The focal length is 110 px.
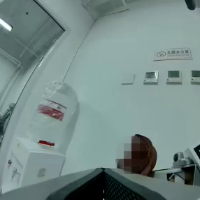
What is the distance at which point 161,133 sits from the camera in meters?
0.44

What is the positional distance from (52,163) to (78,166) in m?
0.17

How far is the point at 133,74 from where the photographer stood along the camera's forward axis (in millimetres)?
712

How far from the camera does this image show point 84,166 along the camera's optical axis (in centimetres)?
55.5

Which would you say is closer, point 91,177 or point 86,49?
point 91,177

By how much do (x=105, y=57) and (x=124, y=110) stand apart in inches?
23.97

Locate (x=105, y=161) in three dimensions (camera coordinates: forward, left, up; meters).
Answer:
(0.508, -0.031, -0.329)

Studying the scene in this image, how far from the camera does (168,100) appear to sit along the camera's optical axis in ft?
1.63

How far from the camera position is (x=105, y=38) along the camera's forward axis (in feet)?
4.03

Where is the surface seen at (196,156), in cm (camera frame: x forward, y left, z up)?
(12.9, -17.2, -9.3)

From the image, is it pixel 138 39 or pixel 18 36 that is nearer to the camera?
pixel 138 39

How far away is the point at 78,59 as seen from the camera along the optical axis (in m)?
1.29

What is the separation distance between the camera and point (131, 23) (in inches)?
44.41

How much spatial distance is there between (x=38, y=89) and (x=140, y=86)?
3.536 feet

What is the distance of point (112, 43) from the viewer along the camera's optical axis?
3.523 ft

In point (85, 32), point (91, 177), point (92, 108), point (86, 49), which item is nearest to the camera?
point (91, 177)

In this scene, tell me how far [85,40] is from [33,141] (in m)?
1.54

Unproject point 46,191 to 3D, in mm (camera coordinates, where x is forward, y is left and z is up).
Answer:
(53, 39, -63)

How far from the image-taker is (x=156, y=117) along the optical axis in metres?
0.49

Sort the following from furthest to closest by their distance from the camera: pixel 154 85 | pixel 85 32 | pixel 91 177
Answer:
1. pixel 85 32
2. pixel 154 85
3. pixel 91 177

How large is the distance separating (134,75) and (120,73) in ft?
0.41

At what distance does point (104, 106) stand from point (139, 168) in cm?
56.5

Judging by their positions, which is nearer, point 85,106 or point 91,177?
point 91,177
